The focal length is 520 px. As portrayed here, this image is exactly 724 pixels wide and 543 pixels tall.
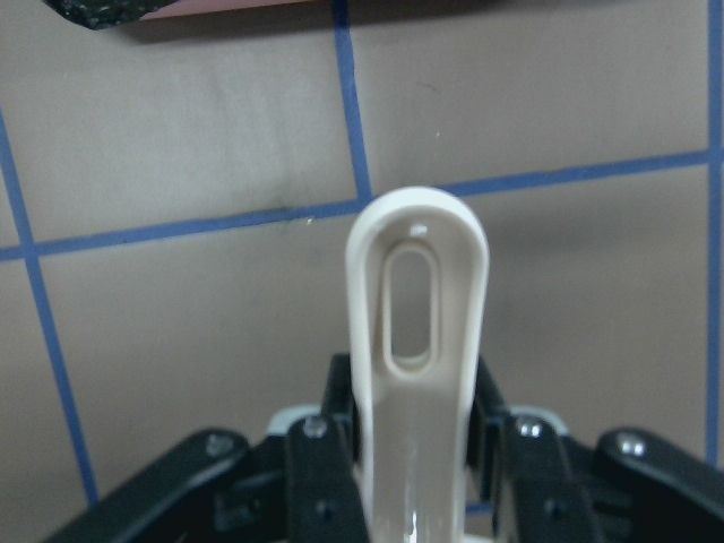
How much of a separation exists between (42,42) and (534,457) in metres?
0.388

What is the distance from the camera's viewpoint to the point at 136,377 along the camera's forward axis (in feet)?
1.207

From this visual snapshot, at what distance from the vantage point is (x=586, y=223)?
0.350m

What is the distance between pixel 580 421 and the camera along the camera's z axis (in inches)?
14.63

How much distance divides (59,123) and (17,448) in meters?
0.234

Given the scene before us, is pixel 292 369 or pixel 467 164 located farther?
pixel 292 369

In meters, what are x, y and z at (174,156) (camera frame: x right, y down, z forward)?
(-0.127, -0.075, 0.346)

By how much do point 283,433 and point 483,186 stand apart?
0.266 m

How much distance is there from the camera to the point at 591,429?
0.376 metres

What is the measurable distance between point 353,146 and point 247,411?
19.9 cm

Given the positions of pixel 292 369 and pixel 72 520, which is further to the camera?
pixel 292 369

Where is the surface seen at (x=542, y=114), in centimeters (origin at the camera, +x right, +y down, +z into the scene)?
(11.4, -10.1, 33.9)

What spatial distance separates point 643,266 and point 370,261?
0.291 metres

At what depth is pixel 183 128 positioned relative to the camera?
0.343 metres

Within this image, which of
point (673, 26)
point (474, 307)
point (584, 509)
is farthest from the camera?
point (673, 26)

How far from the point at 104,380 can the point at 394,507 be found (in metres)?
0.283

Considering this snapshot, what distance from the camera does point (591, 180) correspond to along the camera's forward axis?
1.143 feet

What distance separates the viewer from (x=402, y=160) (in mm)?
344

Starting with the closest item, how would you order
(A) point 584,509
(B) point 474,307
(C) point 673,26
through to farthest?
(A) point 584,509 → (B) point 474,307 → (C) point 673,26

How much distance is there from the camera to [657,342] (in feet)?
1.194

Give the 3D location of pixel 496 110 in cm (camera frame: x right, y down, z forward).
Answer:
(8.3, -10.3, 33.9)

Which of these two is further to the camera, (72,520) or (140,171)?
(140,171)

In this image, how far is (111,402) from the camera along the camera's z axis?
0.371m
